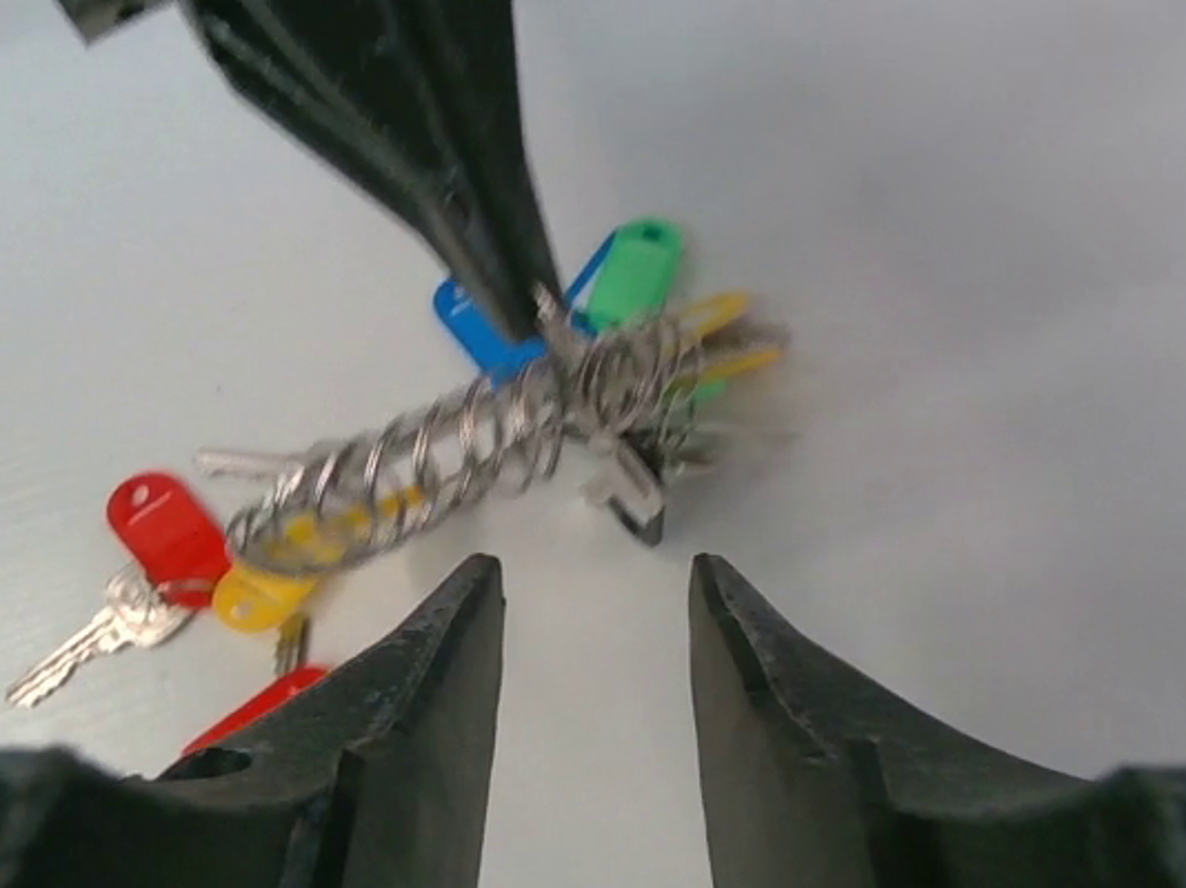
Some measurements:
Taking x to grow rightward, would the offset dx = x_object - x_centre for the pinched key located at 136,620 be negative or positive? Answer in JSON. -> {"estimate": "negative"}
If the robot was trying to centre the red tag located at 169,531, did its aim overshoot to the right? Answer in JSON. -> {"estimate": "yes"}
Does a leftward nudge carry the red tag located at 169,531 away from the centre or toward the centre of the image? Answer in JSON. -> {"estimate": "away from the centre"}
